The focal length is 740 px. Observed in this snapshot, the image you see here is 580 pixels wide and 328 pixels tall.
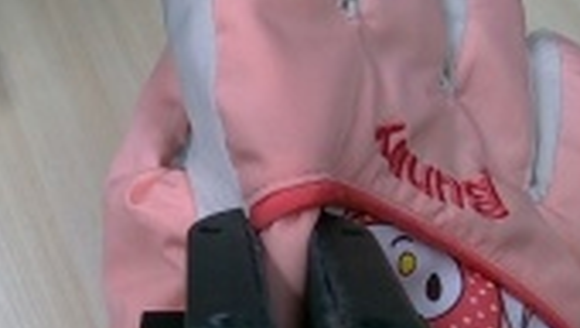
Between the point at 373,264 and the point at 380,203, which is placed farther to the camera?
the point at 380,203

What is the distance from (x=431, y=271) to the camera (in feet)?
0.39

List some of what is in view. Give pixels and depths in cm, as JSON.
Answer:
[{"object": "pink glove", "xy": [366, 97], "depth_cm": 11.5}]

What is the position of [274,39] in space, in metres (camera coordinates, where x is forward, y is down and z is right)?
(0.100, -0.016, -0.002)

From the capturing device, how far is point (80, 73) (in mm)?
246

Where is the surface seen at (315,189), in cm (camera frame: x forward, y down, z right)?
(9.8, 0.3, 0.3)

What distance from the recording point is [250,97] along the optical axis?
0.10 metres

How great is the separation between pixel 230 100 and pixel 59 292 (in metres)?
0.13

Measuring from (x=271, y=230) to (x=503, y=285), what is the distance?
0.05m

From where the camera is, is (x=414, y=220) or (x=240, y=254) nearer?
(x=240, y=254)

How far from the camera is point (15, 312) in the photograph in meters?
0.21

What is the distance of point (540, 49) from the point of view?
17.1 centimetres

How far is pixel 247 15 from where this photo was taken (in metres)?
0.10

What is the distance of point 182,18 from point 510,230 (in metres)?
0.07

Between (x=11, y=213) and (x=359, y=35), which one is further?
(x=11, y=213)

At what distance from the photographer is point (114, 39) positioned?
0.25 metres

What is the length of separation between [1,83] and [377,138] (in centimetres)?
17.1

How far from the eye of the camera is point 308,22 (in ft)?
0.34
